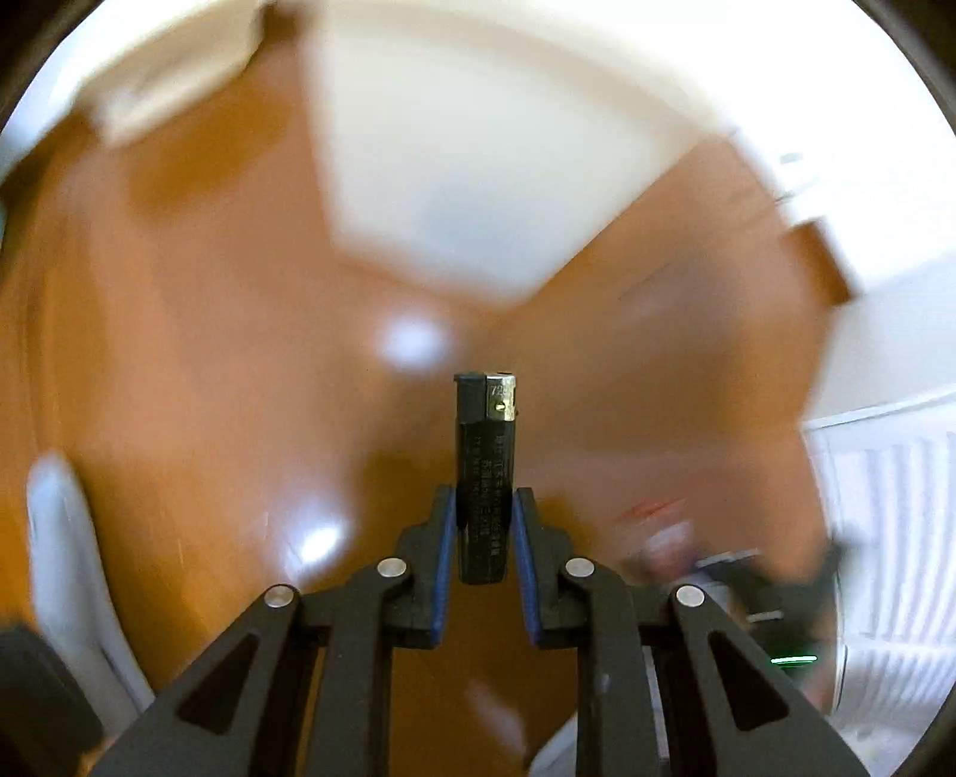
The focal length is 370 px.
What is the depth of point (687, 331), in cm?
35.1
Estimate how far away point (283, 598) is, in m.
0.066
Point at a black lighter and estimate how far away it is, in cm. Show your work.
Location: (486, 395)
Endpoints: (457, 478), (512, 478)
Span in pixels = 512 - 457 = 55 px
Actual span ≈ 1.7 cm
Depth = focal length * actual span / span in pixels = 370 * 1.7 / 55 = 11.4 cm
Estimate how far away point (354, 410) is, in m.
0.253
